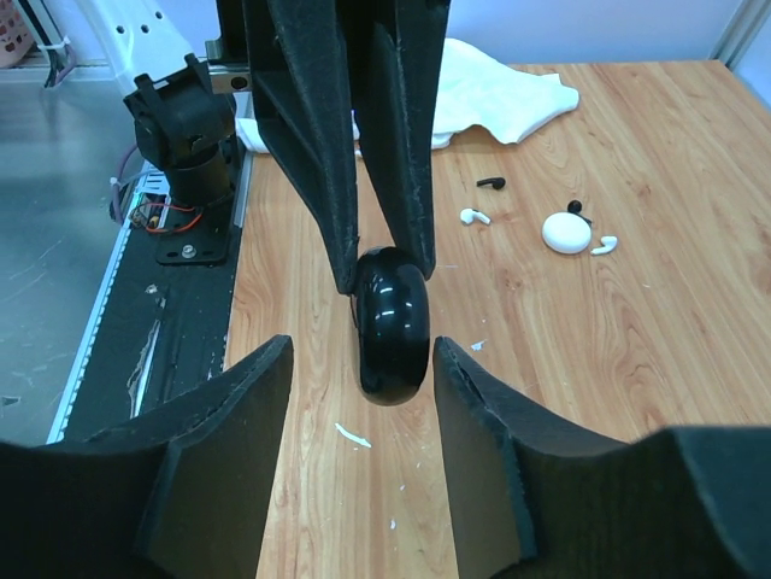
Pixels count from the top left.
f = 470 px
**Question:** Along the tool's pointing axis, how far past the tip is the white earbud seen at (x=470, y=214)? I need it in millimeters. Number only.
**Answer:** 308

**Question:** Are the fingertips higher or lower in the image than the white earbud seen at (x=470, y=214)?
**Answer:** lower

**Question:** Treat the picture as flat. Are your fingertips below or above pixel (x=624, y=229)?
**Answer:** below

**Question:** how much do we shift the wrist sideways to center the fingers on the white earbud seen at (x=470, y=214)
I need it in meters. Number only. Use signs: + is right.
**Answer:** +0.102

